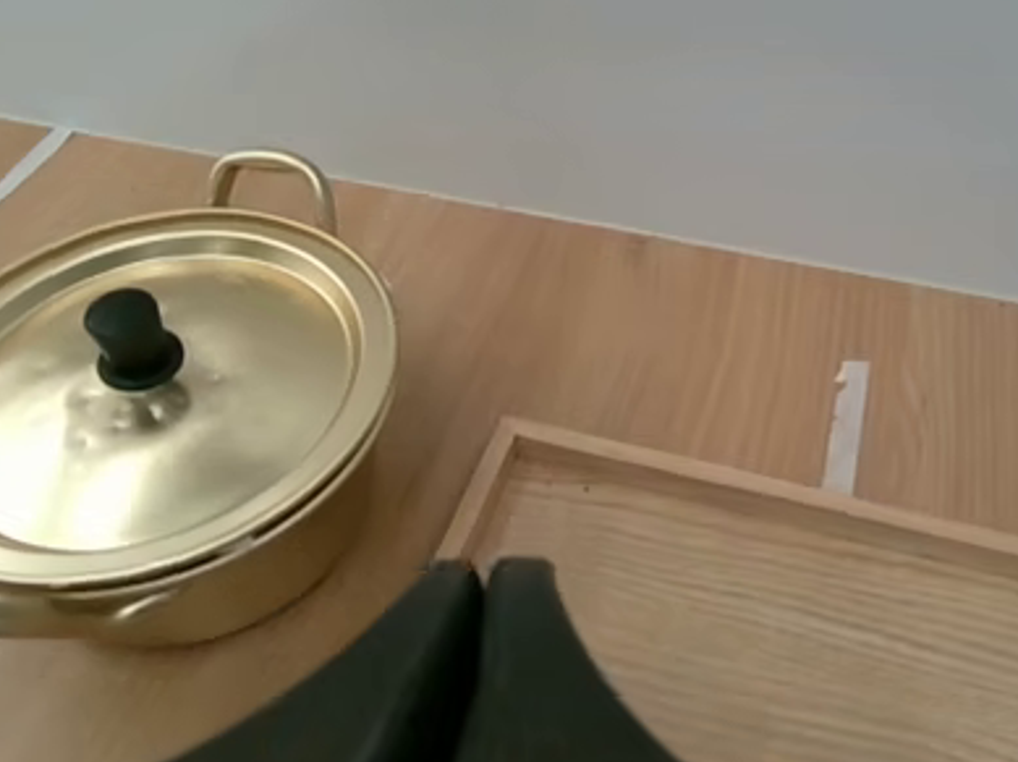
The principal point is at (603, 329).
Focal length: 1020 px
In the camera's frame, with x right, y down, z forward, what is the (x, y, z) position of the black knob in cm?
-15.0, 0.9, 32.7
